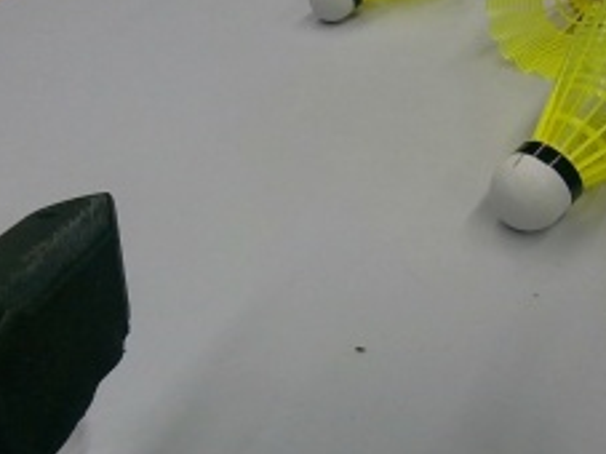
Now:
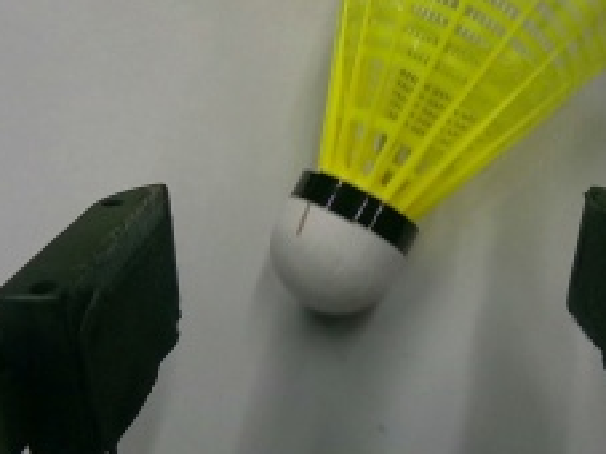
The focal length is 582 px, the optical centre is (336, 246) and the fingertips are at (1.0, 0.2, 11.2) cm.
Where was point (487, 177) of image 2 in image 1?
out of view
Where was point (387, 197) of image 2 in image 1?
[570, 158]
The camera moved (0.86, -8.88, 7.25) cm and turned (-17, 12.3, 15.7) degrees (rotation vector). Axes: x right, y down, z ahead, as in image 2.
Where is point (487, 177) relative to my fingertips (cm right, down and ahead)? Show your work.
Match in image 1: out of view, so can't triangulate
Depth ≈ 13.7 cm
Right of the camera = (x - centre x) · depth / focal length = (487 - 336) · 13.7 / 582 = 3.6 cm
Down from the camera = (y - centre y) · depth / focal length = (177 - 246) · 13.7 / 582 = -1.6 cm
Offset = (right, down, depth) - fingertips = (3.6, -1.6, 13.7) - (1.0, 0.2, 11.2) = (2.6, -1.8, 2.5) cm
Is that point where the fingertips would close? no
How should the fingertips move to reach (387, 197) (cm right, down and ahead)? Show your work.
Match in image 1: (570, 158)
Lens distortion: small
With the camera's turn undone = (570, 158) rotated by (17, -12.3, -15.7) degrees = (394, -69)
Shift in y = -69 - 197 = -266 px
Pixels from centre = -69 - 246 = -315 px
Depth = (focal length · move down - pixels from centre · move ahead) / shift = (582 · (-8.88) - (-315) · 7.25) / (-266) = (-5168.16 - (-2283.75)) / (-266) = -2884.41 / (-266) = 10.8 cm
Right of the camera = (x - centre x) · depth / focal length = (387 - 336) · 10.8 / 582 = 0.9 cm
Down from the camera = (y - centre y) · depth / focal length = (197 - 246) · 10.8 / 582 = -0.9 cm
Offset = (right, down, depth) - fingertips = (0.9, -0.9, 10.8) - (1.0, 0.2, 11.2) = (-0.1, -1.1, -0.4) cm
Is that point where the fingertips would close? maybe
